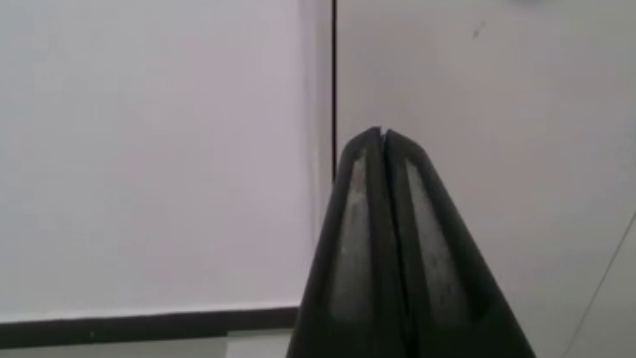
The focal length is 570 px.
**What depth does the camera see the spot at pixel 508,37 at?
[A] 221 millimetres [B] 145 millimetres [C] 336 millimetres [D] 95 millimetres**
[C]

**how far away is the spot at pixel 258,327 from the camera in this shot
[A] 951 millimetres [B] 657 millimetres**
[A]

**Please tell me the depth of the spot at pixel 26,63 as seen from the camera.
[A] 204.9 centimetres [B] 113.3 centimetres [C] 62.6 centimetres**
[C]

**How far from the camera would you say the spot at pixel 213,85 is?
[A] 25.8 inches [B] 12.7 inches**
[A]

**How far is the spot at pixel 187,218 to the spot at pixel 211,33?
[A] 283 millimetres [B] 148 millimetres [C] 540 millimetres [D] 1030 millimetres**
[A]

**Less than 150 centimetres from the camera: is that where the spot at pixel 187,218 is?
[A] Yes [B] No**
[A]

